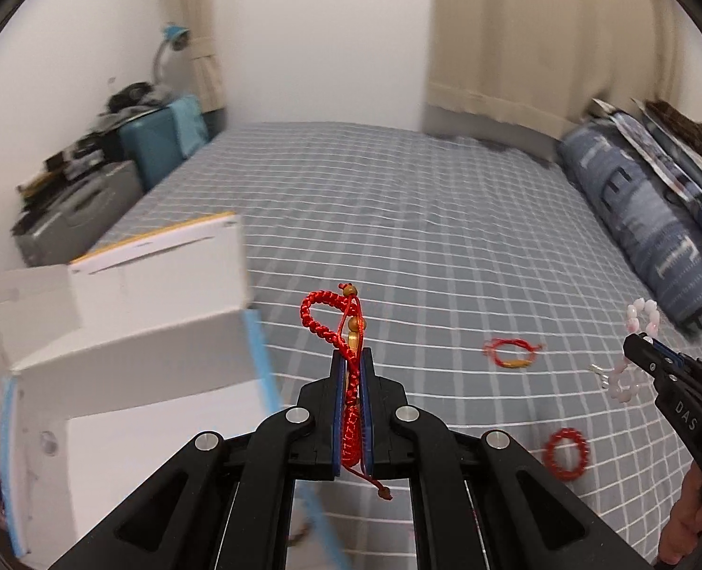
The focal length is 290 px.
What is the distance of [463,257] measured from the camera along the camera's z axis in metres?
0.523

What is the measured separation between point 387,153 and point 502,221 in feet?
1.442

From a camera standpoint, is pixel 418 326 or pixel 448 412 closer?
pixel 448 412

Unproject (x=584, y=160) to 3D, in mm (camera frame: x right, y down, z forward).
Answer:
(828, -448, 709)

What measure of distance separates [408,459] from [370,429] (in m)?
0.015

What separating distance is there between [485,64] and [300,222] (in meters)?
0.847

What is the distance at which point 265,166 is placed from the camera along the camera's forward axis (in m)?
0.818

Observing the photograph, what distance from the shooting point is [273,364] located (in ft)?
1.096

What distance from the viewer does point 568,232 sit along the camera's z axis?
0.635 metres

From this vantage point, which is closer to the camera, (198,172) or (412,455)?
(412,455)

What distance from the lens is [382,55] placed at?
0.816 meters

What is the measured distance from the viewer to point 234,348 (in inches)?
10.54

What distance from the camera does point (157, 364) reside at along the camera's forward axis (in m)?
0.239

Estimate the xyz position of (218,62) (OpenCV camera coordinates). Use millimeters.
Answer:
(-547, -927, 843)

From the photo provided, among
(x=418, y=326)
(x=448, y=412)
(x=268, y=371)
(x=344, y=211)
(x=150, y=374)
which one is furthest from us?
(x=344, y=211)

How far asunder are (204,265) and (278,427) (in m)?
0.424

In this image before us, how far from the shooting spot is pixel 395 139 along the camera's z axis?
94.1 cm

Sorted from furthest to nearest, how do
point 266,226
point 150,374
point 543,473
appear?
point 266,226 → point 150,374 → point 543,473

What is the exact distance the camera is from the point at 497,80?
0.698 metres

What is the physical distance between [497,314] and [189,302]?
49.5cm

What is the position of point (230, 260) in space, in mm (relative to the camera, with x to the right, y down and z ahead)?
(-196, -41, 443)

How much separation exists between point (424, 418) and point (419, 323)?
12.94 inches
